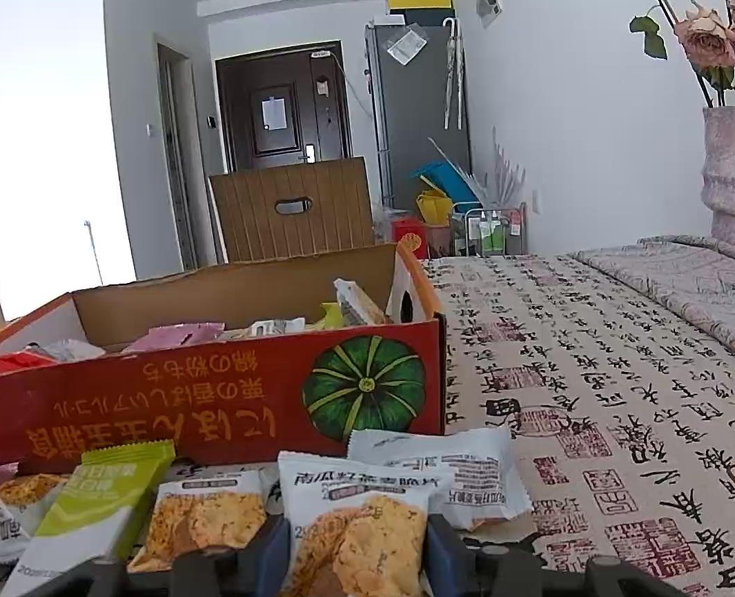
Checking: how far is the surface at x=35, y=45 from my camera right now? 2.31 m
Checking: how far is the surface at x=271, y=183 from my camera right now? 1.25 m
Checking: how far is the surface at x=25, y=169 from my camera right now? 2.50 m
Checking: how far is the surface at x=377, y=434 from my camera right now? 0.23 m
